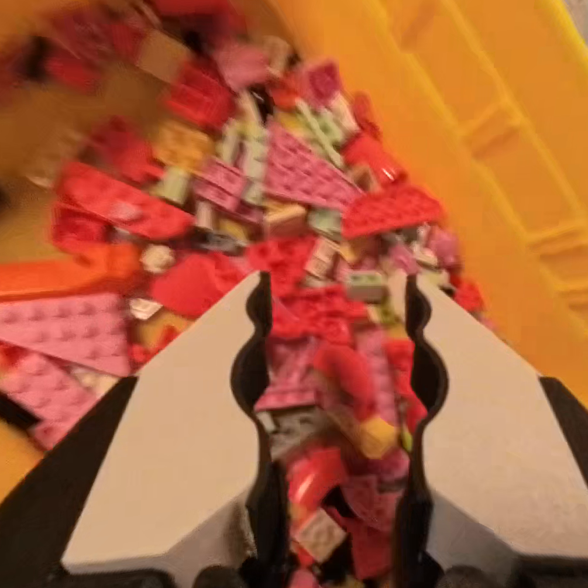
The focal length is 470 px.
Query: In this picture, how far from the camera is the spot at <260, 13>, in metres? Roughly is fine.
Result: 0.21m.
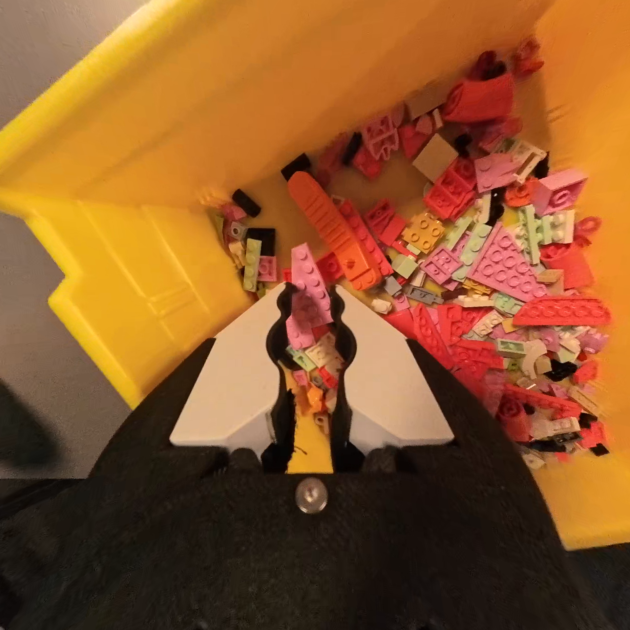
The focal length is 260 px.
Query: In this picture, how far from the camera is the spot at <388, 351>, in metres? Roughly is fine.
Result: 0.09m.
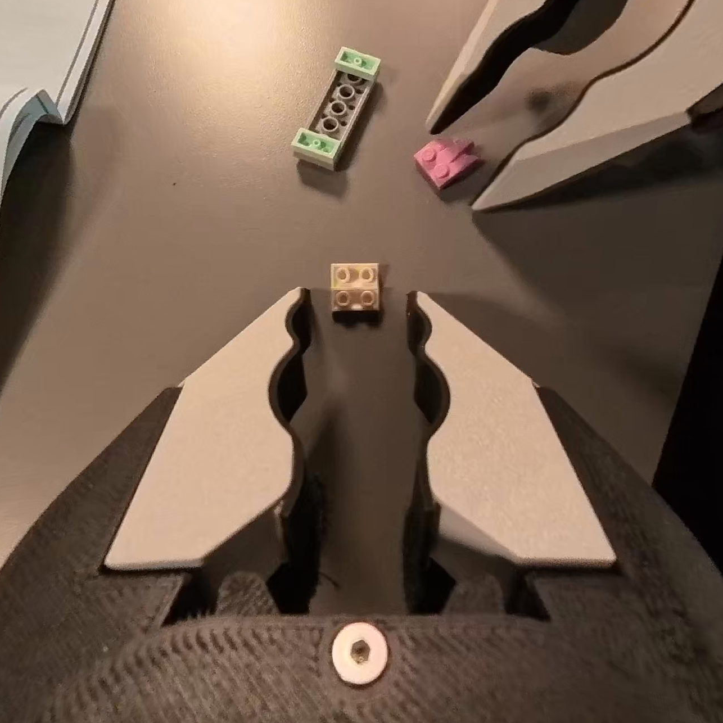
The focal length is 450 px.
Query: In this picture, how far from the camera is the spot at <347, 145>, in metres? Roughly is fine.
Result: 0.17m.
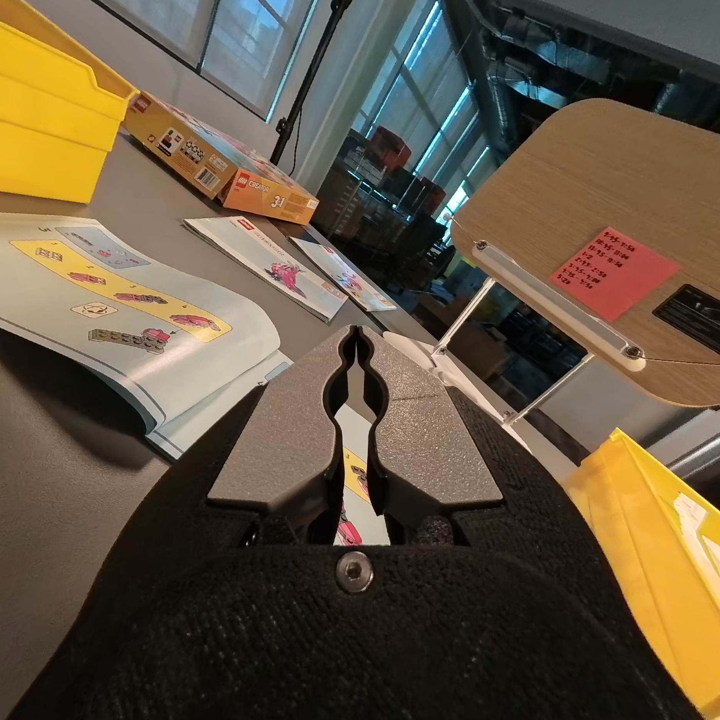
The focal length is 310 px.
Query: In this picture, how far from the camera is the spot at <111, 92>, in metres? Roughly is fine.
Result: 0.23m.
